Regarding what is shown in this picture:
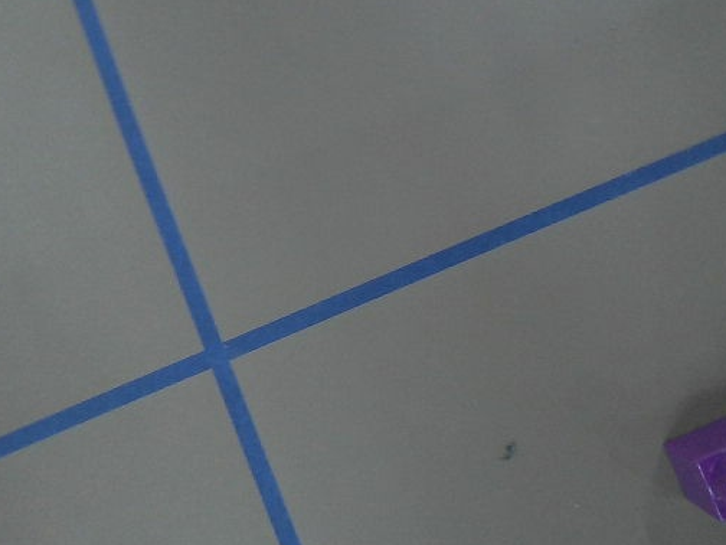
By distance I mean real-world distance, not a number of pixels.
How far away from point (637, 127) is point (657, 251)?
66 millimetres

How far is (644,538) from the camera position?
0.336 meters

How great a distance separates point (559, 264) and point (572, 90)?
93 millimetres

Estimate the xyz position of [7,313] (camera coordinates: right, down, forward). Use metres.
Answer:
(-0.185, 0.021, 0.360)

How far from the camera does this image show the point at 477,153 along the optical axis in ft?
1.148

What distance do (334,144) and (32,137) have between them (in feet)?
0.525

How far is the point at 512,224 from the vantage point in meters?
0.347

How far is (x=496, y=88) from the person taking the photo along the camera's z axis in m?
0.351

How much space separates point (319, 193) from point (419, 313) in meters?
0.082

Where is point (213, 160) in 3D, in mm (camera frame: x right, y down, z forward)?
(-78, -59, 357)

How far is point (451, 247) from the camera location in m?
0.348

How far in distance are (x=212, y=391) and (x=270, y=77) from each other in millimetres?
168

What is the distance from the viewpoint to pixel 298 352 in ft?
1.150

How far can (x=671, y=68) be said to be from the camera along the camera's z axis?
13.63 inches

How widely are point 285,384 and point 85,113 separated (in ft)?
0.585

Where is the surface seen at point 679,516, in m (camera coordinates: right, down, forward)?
(0.162, 0.125, 0.336)

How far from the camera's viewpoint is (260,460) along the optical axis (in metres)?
0.349

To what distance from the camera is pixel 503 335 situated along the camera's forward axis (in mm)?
345
